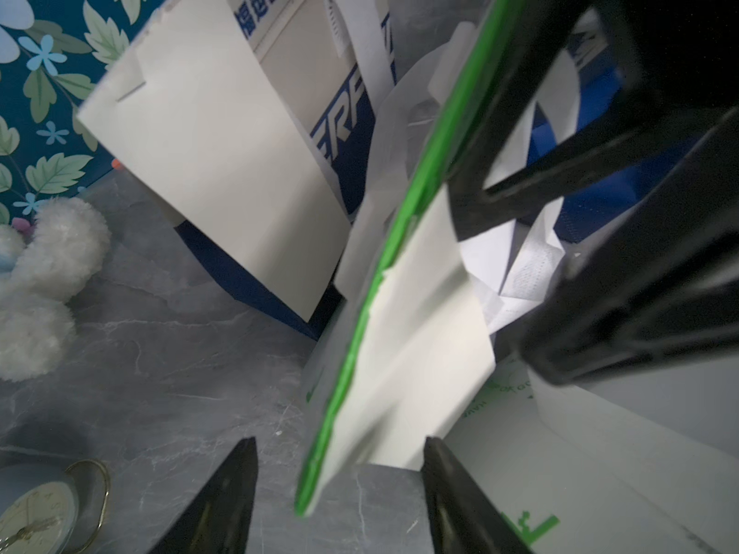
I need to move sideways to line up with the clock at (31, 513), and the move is 26 centimeters to the left.
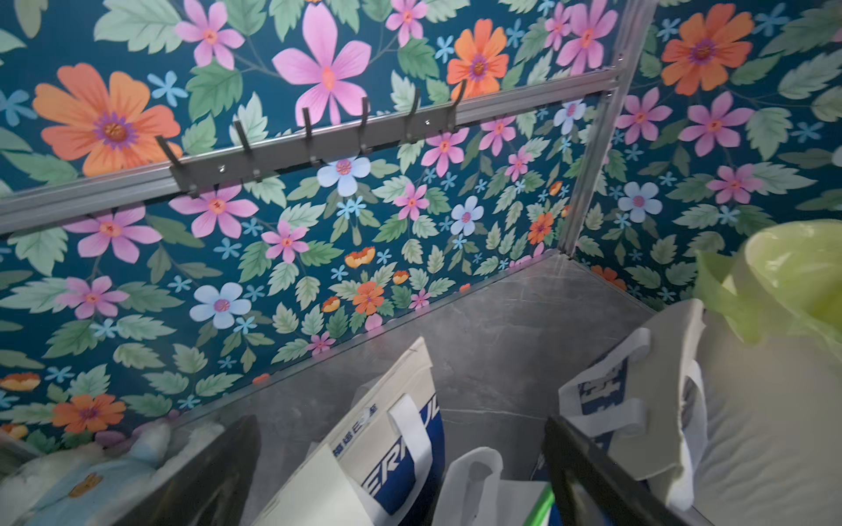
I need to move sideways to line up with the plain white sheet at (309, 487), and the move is 8 centimeters to the left.
